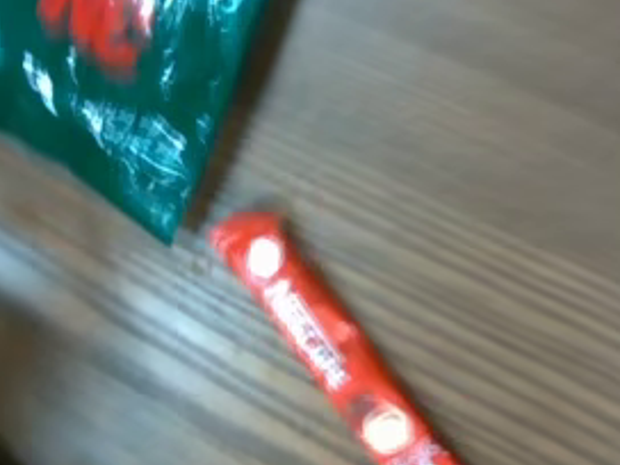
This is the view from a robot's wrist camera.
Depth estimate for the surface at (x=616, y=372), please. -> 26.7 cm.
For the log: distance between the surface at (x=167, y=149) and the surface at (x=534, y=452)? -> 18.6 cm.
the depth at the surface at (x=311, y=295)? -> 29.6 cm.
Looking at this photo, what's the depth of the surface at (x=529, y=87)? -> 25.8 cm.
If I'm looking through this camera, how far away is the surface at (x=427, y=69)? -> 26.9 cm.
depth of the surface at (x=427, y=438) -> 29.1 cm.
